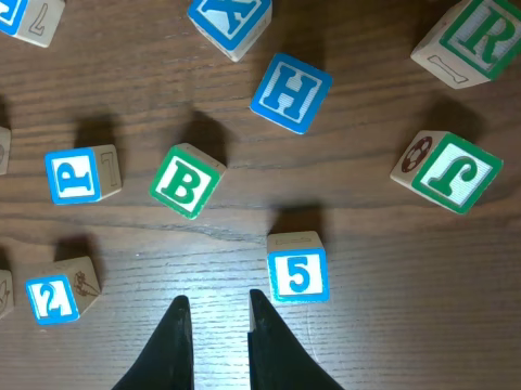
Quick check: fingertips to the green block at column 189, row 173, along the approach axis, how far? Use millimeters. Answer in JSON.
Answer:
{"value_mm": 100}
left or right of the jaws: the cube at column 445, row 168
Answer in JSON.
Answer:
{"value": "right"}
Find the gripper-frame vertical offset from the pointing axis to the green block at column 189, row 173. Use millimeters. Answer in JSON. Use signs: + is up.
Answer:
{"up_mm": 4}
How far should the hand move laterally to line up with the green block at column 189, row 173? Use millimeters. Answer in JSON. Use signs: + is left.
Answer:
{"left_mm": 11}
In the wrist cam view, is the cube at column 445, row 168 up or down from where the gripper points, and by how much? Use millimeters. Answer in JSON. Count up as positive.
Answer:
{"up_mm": 14}
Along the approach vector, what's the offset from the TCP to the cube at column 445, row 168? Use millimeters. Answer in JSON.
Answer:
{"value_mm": 84}
